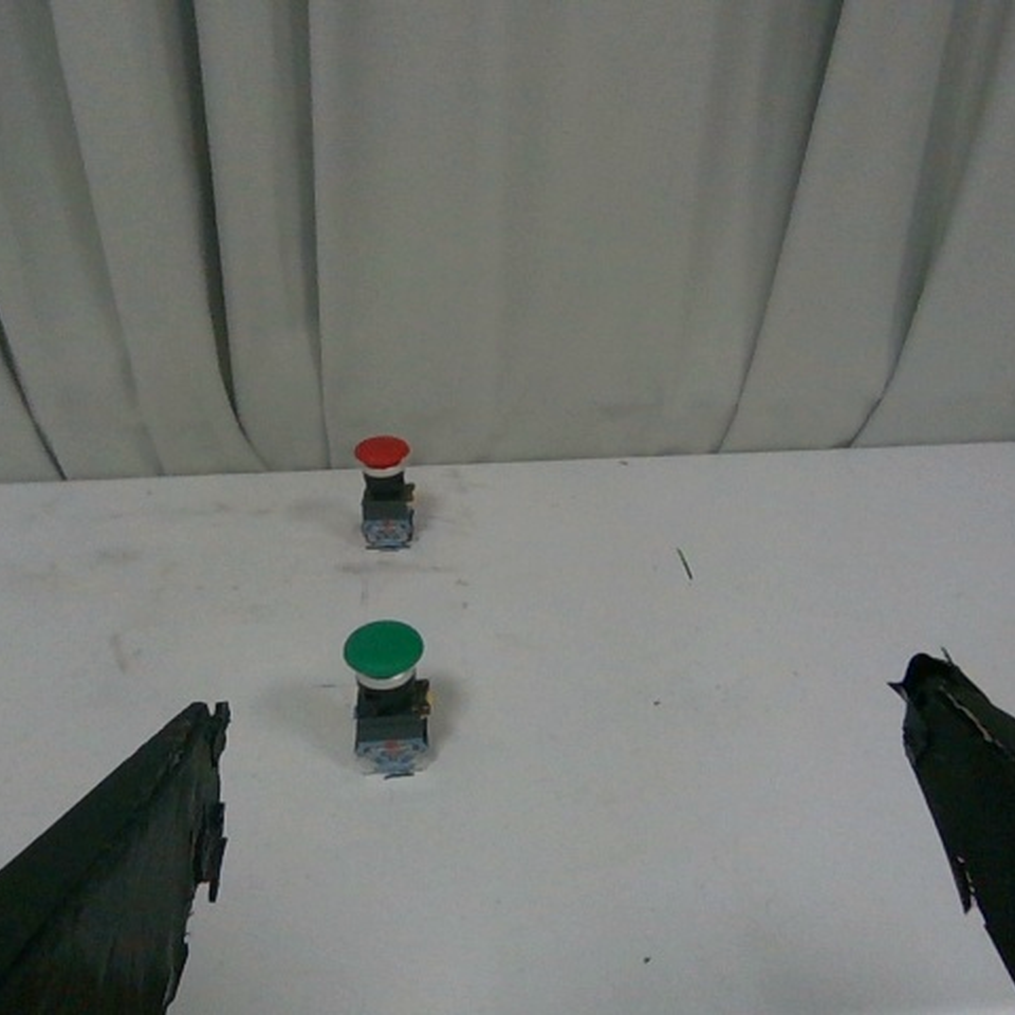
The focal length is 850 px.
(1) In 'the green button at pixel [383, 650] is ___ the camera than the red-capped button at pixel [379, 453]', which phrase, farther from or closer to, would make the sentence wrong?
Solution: farther from
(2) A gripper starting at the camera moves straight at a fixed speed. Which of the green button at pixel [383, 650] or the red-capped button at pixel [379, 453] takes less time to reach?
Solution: the green button
